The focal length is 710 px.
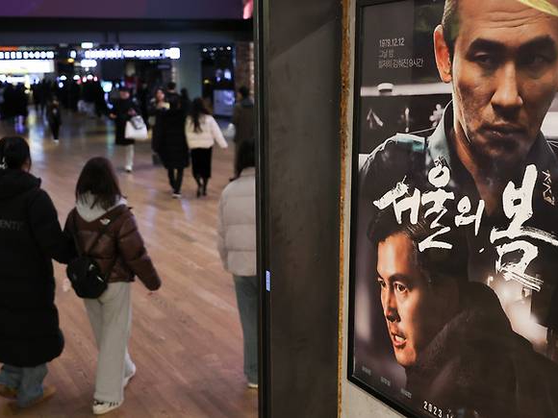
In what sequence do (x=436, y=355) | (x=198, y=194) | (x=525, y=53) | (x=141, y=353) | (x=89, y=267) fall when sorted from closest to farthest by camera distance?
(x=525, y=53)
(x=436, y=355)
(x=89, y=267)
(x=141, y=353)
(x=198, y=194)

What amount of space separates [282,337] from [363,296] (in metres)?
0.30

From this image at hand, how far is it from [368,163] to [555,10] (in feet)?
2.60

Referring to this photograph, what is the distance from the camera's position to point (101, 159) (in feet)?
13.0

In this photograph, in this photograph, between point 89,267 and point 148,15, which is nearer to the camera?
point 89,267

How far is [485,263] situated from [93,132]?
66.7ft

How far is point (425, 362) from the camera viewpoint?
216 centimetres

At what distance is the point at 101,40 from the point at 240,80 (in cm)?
477

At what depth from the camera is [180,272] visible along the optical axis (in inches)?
268

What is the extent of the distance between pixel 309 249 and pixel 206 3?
1239 centimetres

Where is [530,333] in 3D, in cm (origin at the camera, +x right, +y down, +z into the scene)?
(63, 31, 179)

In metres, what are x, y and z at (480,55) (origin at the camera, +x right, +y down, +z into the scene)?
(0.52, -0.40, 1.84)

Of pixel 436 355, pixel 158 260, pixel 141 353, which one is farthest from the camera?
pixel 158 260

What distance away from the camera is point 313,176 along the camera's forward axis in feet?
7.70

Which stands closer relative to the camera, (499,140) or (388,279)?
(499,140)

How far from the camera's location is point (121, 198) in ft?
13.2

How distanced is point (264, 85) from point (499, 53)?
27.5 inches

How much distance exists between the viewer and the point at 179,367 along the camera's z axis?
4.79 metres

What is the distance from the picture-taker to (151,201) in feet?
33.5

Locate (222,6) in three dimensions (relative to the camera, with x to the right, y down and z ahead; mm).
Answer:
(-1103, -3975, 13929)

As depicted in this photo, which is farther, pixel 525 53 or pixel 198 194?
pixel 198 194

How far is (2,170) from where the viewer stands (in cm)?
394

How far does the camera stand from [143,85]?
75.6ft
